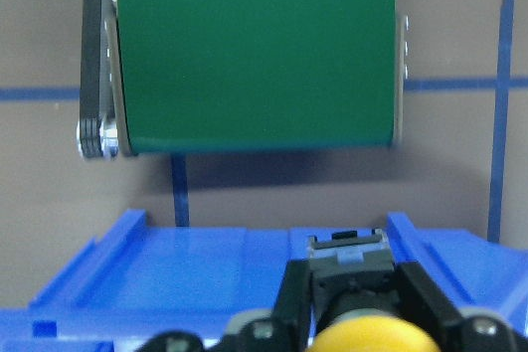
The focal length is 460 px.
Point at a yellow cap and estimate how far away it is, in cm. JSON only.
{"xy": [372, 337], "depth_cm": 12.0}
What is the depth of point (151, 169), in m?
0.330
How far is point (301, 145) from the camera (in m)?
0.264
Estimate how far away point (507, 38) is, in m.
0.336
